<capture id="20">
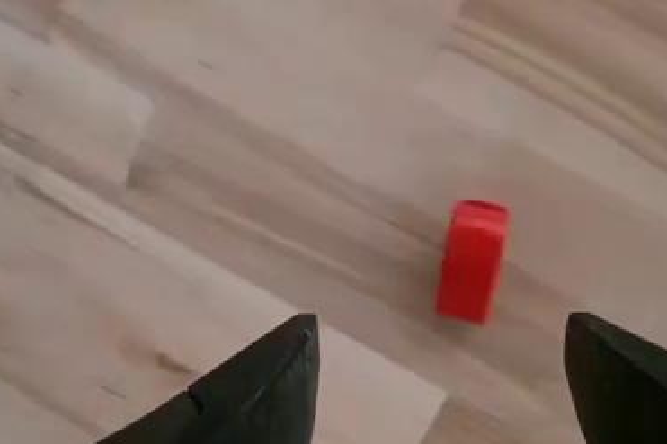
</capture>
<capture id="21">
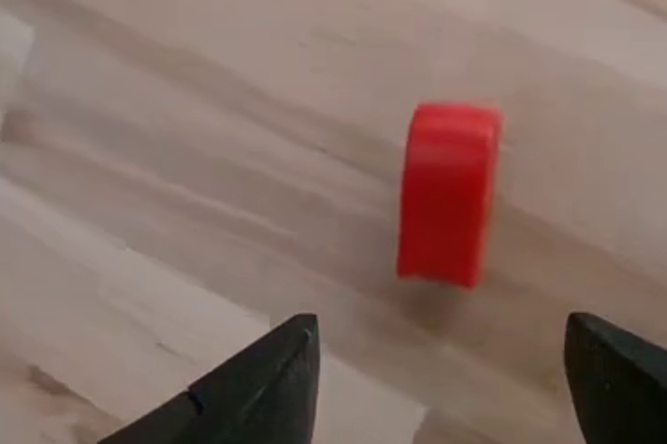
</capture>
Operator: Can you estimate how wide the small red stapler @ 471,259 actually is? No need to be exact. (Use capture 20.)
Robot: 18 mm
